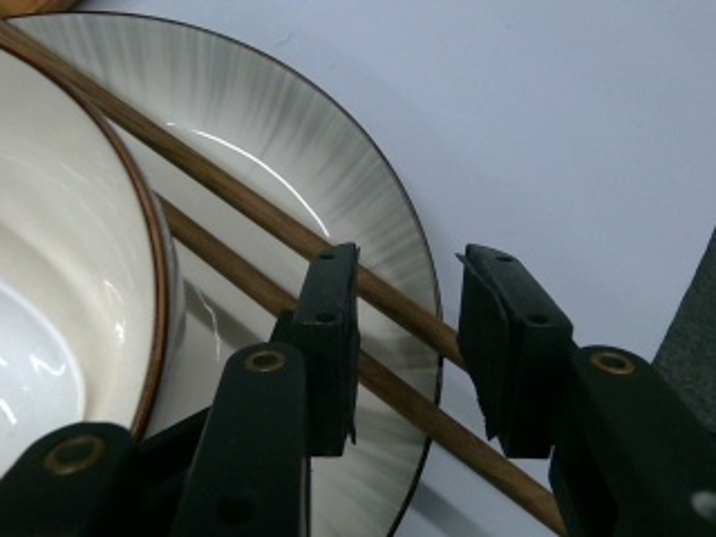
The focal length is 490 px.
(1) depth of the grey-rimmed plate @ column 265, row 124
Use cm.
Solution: 15.0
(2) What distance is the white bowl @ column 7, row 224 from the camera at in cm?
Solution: 12.7
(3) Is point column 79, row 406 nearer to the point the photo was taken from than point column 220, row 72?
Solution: yes
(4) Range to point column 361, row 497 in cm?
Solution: 13.0
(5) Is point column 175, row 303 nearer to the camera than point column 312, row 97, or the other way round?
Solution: point column 175, row 303
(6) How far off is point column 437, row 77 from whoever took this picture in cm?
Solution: 18.7
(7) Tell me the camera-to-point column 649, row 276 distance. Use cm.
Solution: 18.2
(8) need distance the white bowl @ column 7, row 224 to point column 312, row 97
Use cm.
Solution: 8.8
